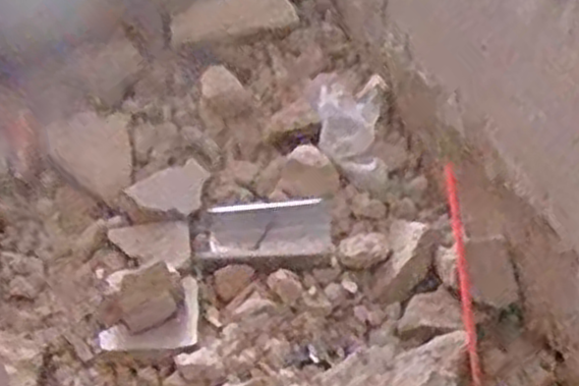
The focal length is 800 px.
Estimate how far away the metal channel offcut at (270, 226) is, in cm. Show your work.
Edges: (191, 235), (331, 228)
True size ≈ 16.1 cm
Apparent size = √((331 − 191)² + (235 − 228)²) = 140 px
Distance = focal length × true size ÷ apparent size = 800 × 16.1 ÷ 140 = 92.0 cm
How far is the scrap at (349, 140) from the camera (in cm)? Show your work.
Edges: (367, 86), (371, 190)
True size ≈ 12.5 cm
Apparent size = √((371 − 367)² + (190 − 86)²) = 104 px
Distance = focal length × true size ÷ apparent size = 800 × 12.5 ÷ 104 = 96.2 cm
